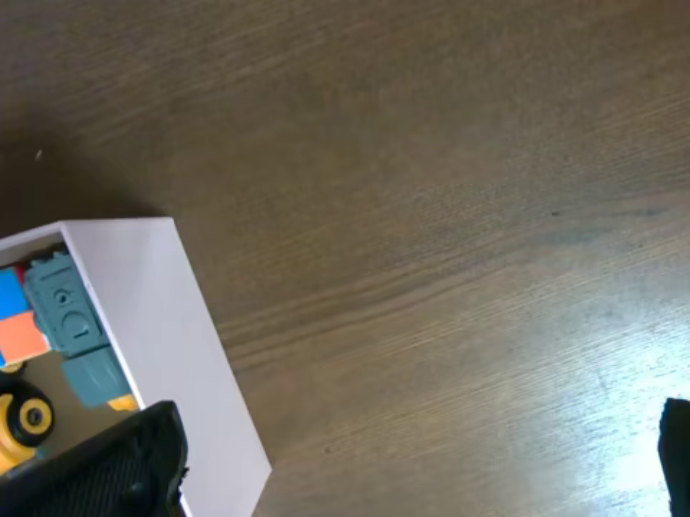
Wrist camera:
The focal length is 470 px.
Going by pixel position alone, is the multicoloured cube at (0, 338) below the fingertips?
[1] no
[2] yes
[1] no
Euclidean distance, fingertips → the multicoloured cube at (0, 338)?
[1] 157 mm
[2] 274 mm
[2] 274 mm
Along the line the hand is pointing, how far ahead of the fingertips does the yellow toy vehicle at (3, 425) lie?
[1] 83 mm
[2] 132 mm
[2] 132 mm
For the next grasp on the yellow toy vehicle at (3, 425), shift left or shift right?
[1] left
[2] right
[1] left
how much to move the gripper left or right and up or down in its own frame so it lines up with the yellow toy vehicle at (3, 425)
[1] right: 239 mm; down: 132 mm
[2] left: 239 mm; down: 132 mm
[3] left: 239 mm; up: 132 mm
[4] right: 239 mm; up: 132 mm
[2] left: 239 mm; down: 132 mm
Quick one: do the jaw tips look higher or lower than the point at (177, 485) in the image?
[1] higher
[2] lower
[1] higher
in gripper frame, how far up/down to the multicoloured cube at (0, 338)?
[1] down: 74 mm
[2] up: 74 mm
[1] down: 74 mm
